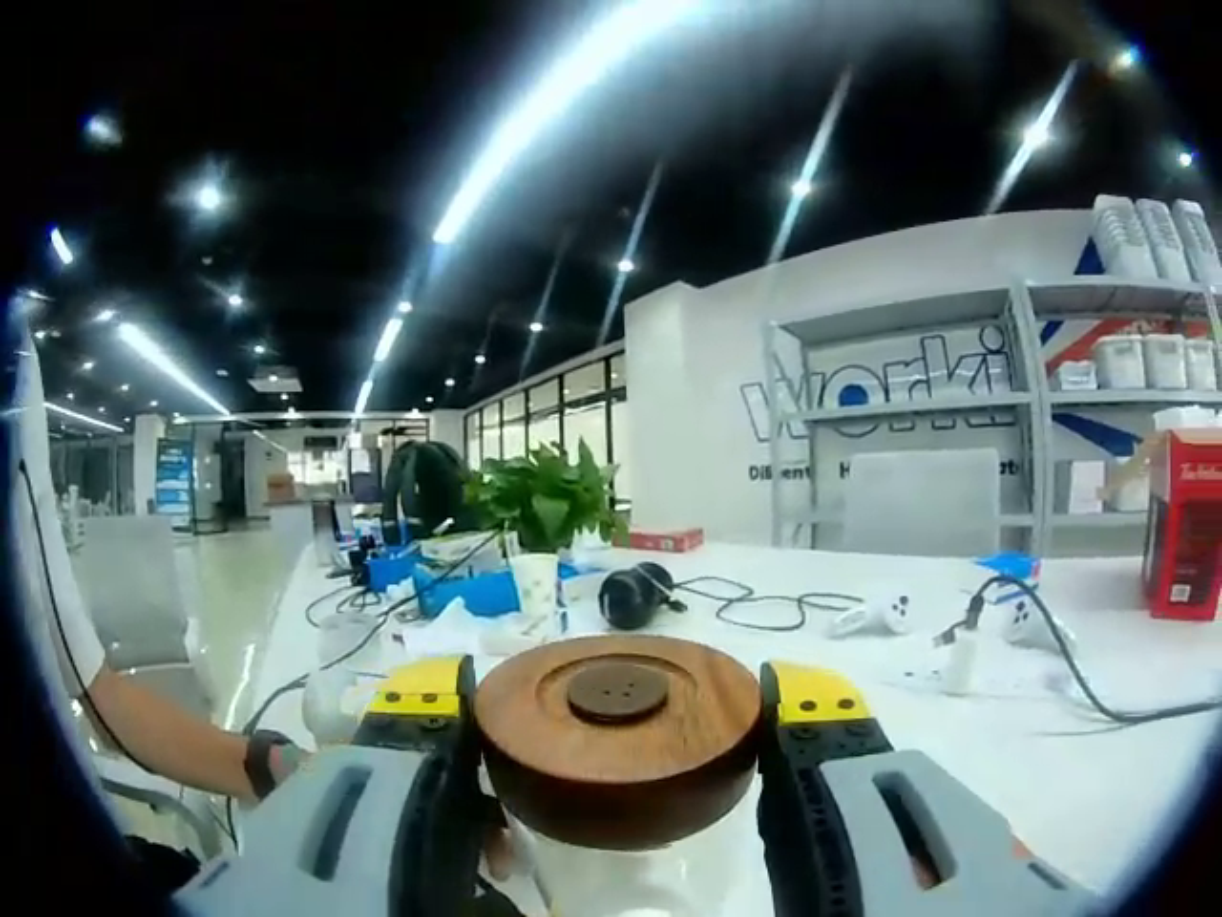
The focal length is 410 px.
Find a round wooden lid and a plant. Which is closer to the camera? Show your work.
Round wooden lid: at (617, 736), depth ≈ 7.0 cm
Plant: at (545, 497), depth ≈ 76.0 cm
Compare the depths: 7.0 < 76.0
Closer: round wooden lid
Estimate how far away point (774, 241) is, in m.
2.58
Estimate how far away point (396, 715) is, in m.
0.06
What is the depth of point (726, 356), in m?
3.02
